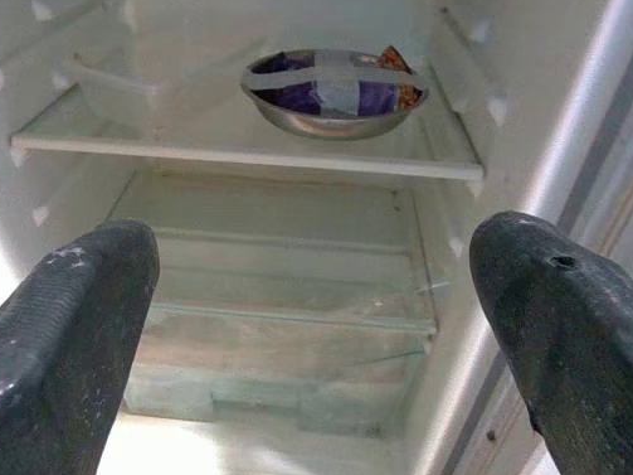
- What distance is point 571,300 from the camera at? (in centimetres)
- Around 7.3 cm.
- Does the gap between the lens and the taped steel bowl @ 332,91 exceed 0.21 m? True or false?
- True.
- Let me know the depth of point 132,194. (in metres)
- Around 0.637 m.
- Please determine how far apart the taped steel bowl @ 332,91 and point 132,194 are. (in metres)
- Around 0.338 m.
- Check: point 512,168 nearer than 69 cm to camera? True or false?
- True.
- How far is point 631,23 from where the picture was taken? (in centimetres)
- Around 23.3 cm.
